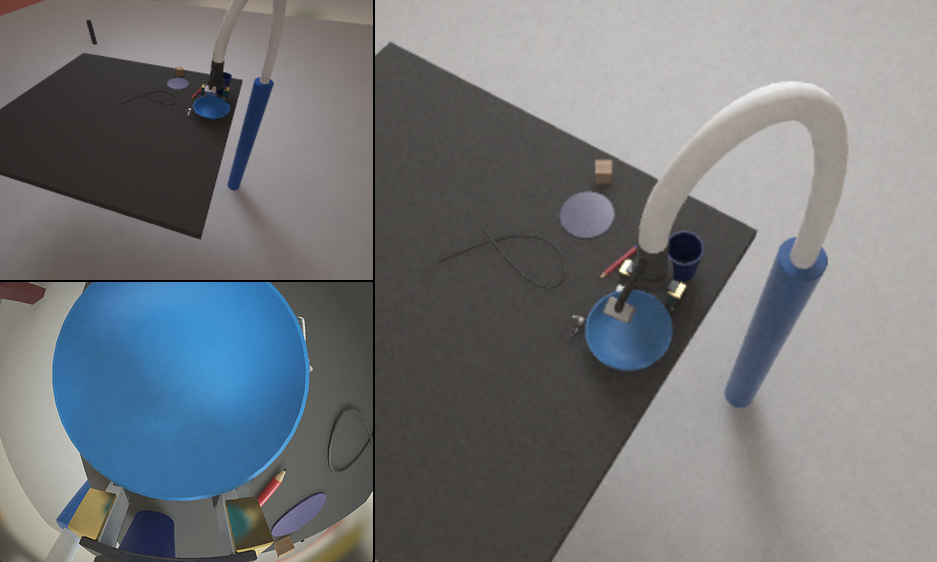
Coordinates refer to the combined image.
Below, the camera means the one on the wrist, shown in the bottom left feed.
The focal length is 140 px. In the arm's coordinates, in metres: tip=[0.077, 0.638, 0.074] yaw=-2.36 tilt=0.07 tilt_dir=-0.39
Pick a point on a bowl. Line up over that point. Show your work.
Bowl: at (180, 383)
Going straight down, the gripper lands at: (173, 479)
Gap right in the picture ≈ 0.006 m
Gap up in the picture ≈ 0.076 m
Picture right, in the arm's axes = (cos(yaw), sin(yaw)) = (cos(-2.36), sin(-2.36)) = (-0.710, -0.704)
Picture up, in the arm's axes = (-sin(yaw), cos(yaw)) = (0.704, -0.710)
Move = gap right · picture right + gap up · picture up = 0.006 · (-0.710, -0.704) + 0.076 · (0.704, -0.710) = (0.049, -0.058) m
New position = tip + move = (0.077, 0.638) + (0.049, -0.058) = (0.126, 0.580) m
Length of the move = √(0.049² + (-0.058)²) = 0.076 m
Lined up before moving (within 0.02 m)? 0.076 ≥ 0.02, so no
